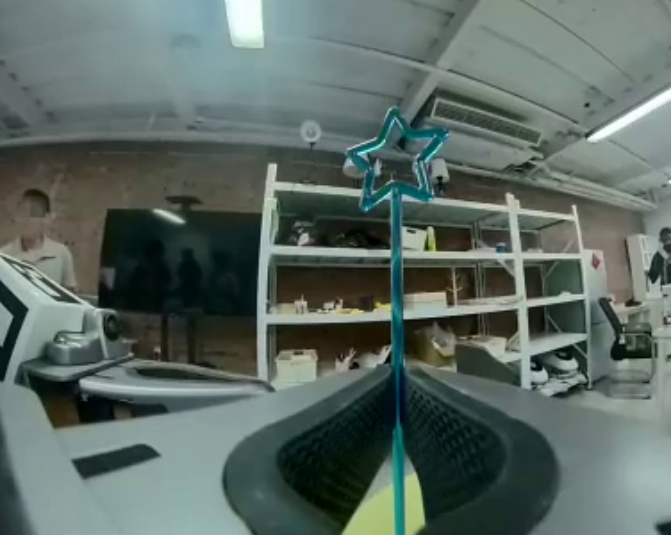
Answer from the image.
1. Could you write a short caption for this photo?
A teal star wand held upright in front of workshop shelves.
2. How far into the scene is the teal star stick at (x=398, y=159), counting from the camera in feet?
8.9 feet
3. Using depth, how far is pixel (x=541, y=179) from the teal star stick at (x=398, y=159) in feet?
6.7 feet
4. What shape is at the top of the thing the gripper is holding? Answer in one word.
Star
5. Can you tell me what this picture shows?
A gripper holds up a shiny teal stick with an open star on top, in a workshop-like room with white shelves, a large dark screen and a brick wall.
6. Is it pixel (x=596, y=236) or pixel (x=277, y=179) that's closer to the camera?
Pixel (x=277, y=179)
7. distance camera pixel (x=541, y=179)
Measure in feet.
9.1 feet
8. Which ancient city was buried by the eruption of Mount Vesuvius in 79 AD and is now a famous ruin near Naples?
Pompeii
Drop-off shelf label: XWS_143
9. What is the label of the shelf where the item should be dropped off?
XWS_143
